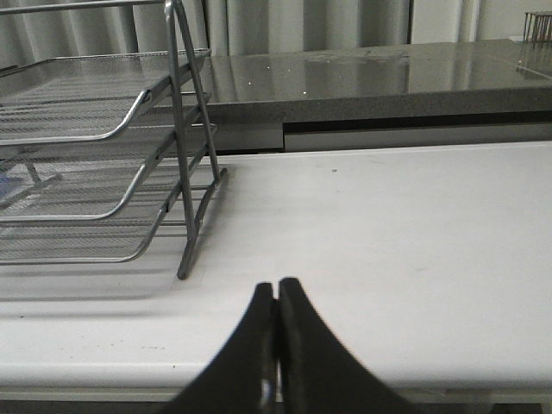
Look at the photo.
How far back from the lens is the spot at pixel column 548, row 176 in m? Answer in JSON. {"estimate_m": 0.606}
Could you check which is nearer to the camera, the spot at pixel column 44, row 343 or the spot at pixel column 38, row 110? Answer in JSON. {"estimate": "spot at pixel column 44, row 343"}
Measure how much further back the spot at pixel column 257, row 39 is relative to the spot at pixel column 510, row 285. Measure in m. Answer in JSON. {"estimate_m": 0.906}
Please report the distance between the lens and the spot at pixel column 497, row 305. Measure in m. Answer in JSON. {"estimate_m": 0.381}
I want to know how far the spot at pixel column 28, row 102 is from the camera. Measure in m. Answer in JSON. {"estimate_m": 0.538}
